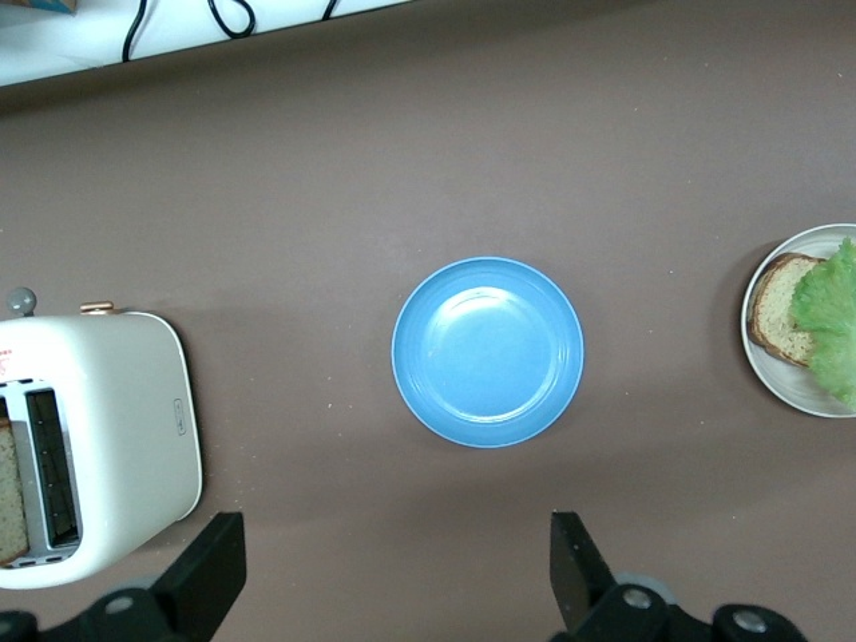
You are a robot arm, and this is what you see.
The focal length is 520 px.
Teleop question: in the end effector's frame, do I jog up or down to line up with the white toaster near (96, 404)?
down
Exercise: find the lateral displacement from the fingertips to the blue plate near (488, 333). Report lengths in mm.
right 70 mm
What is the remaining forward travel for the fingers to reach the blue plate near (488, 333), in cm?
39.2 cm
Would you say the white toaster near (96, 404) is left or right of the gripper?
left
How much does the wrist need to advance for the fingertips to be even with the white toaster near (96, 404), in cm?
25.5 cm
